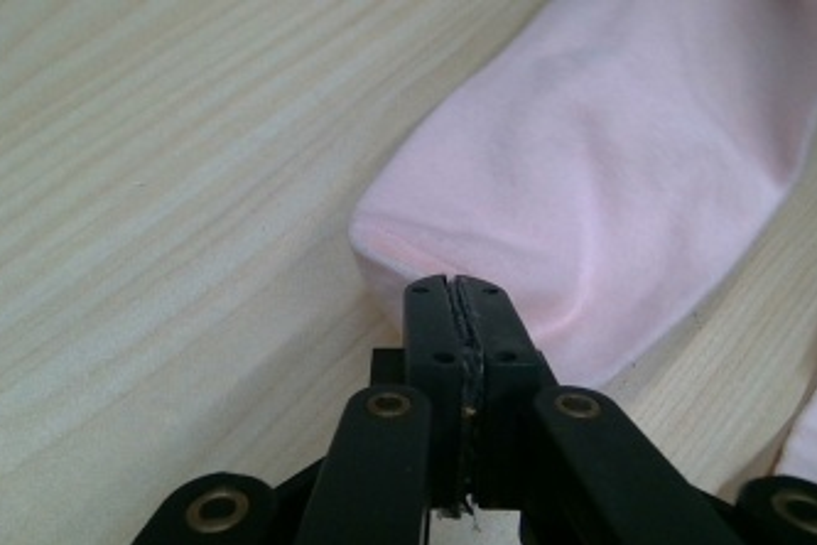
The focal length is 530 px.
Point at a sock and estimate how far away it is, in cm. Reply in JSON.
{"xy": [621, 158], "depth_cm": 15.9}
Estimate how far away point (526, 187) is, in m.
0.146
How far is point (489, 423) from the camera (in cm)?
7.9
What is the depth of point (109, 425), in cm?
12.1
